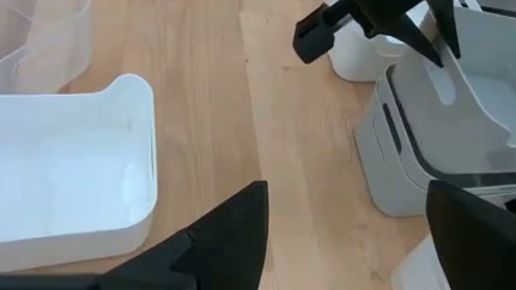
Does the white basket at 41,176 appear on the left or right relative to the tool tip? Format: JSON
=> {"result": "left"}
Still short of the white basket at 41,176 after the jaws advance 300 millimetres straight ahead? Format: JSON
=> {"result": false}
